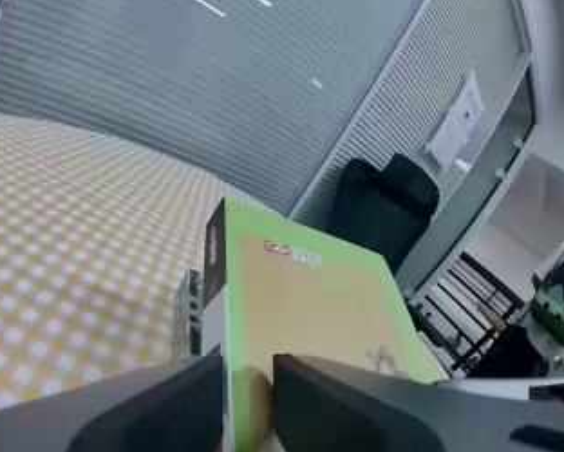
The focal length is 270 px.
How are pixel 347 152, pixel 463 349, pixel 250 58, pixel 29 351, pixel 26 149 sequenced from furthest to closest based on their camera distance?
pixel 463 349, pixel 347 152, pixel 250 58, pixel 26 149, pixel 29 351

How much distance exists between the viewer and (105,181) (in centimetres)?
35.0

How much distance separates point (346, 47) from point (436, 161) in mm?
884

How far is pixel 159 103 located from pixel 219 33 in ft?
0.790

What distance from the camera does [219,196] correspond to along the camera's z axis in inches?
22.66

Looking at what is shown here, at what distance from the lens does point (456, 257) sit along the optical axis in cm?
235.8

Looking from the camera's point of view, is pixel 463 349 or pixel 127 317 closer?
pixel 127 317

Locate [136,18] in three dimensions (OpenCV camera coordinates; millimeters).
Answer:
(-321, -488, 484)

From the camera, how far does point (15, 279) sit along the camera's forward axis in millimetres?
149

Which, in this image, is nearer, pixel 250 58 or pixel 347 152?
pixel 250 58

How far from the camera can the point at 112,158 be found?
43.0cm

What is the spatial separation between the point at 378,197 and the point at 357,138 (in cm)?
24.8

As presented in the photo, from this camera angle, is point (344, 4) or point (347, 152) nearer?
point (344, 4)

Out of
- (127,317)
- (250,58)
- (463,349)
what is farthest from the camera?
(463,349)

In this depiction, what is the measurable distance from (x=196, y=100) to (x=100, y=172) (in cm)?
40.4

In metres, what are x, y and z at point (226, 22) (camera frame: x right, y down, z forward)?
(-0.125, -0.522, 0.591)

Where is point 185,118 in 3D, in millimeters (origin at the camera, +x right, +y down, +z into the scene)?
(-257, -296, 681)

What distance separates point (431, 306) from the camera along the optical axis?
8.302ft

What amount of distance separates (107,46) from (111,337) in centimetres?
65.6

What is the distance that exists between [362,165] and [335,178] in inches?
4.56

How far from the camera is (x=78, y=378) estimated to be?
13.2 centimetres

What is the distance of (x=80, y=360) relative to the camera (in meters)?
0.142

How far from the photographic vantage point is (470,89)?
3.939ft
